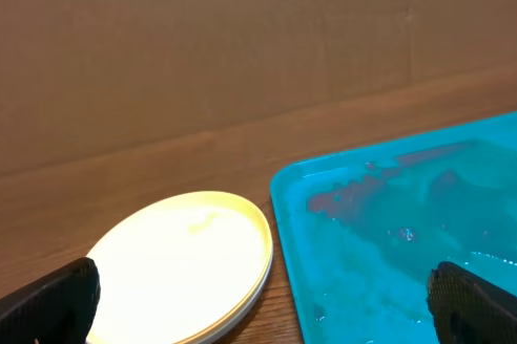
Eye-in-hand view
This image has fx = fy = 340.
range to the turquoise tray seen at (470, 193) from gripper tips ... 32.5 centimetres
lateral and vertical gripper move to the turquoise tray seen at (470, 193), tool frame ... 20.8 centimetres right and 11.3 centimetres down
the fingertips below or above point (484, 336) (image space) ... above
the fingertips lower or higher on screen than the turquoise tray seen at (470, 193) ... lower
